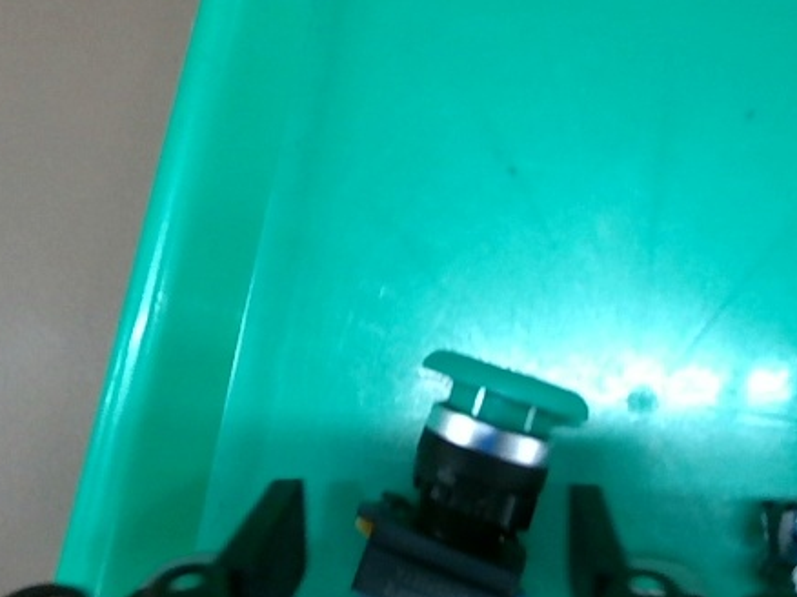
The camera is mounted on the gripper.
Is the gap between the fingertips and the green tray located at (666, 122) smaller than 200 millimeters? Return a boolean.
Answer: True
